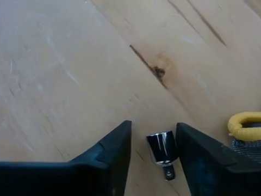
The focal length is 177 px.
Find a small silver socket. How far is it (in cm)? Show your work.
Position in the image: (161, 149)
Edges: (158, 133), (174, 178)
Span in the image = √((174 − 158)² + (178 − 133)²) = 48 px
Physical span ≈ 2.5 cm
Depth = focal length × physical span ÷ span in the image = 177 × 2.5 ÷ 48 = 9.2 cm
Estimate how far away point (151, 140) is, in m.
0.095
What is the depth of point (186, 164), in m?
0.086
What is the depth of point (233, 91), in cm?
10.2
